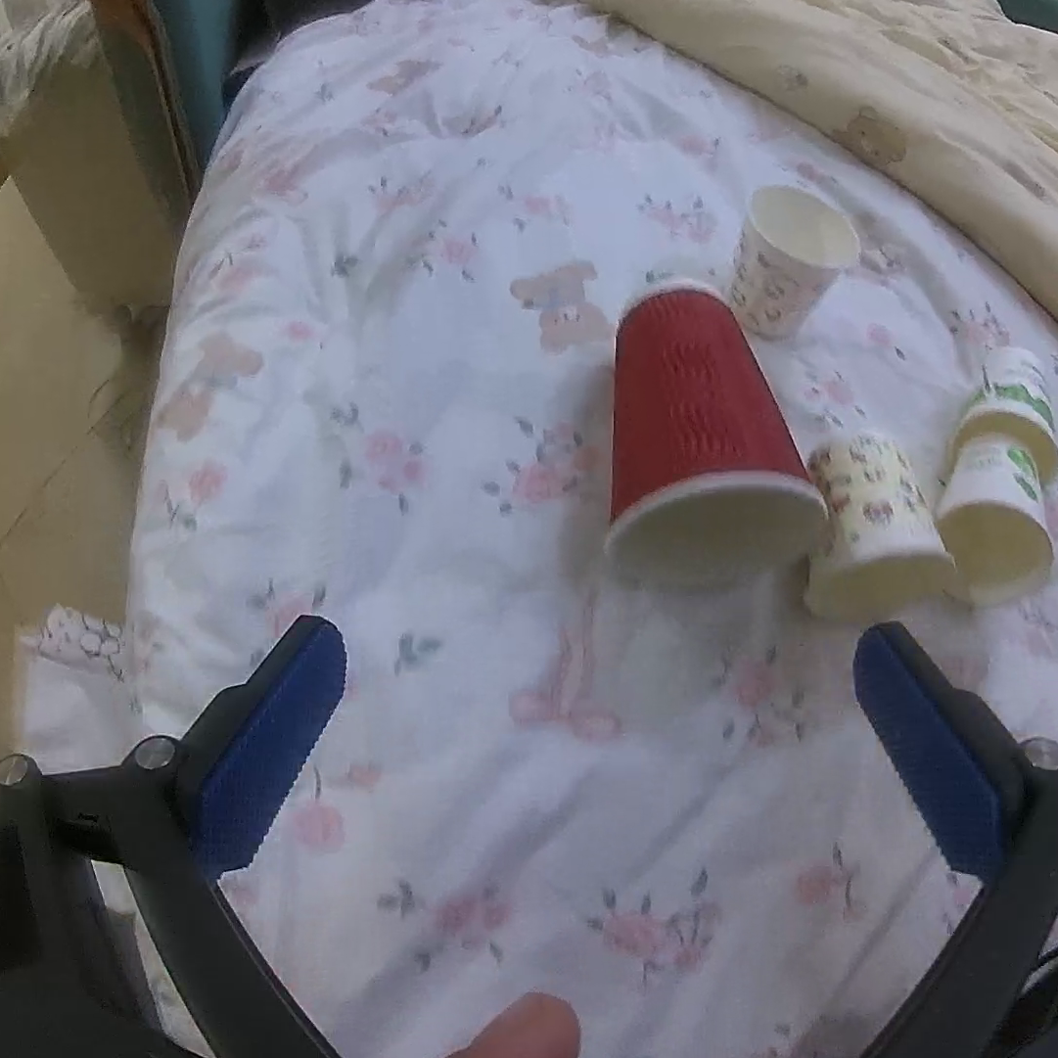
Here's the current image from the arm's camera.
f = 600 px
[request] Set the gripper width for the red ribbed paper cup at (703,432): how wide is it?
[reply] About 71 millimeters.
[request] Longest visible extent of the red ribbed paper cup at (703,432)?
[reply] About 130 millimeters.
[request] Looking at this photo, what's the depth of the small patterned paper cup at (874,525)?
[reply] About 229 millimeters.
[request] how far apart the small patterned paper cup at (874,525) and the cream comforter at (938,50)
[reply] About 743 millimeters.
